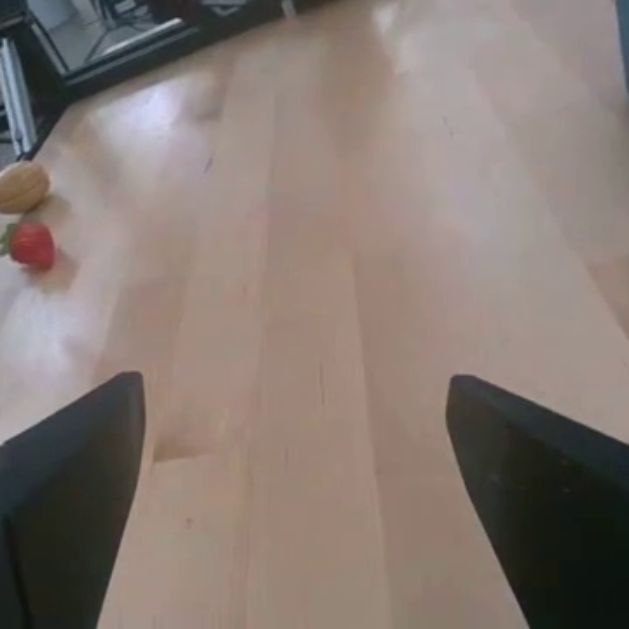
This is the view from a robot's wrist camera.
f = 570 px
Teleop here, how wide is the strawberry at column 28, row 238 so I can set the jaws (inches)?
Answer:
~1.5 inches.
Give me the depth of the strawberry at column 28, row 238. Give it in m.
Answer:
~0.406 metres.
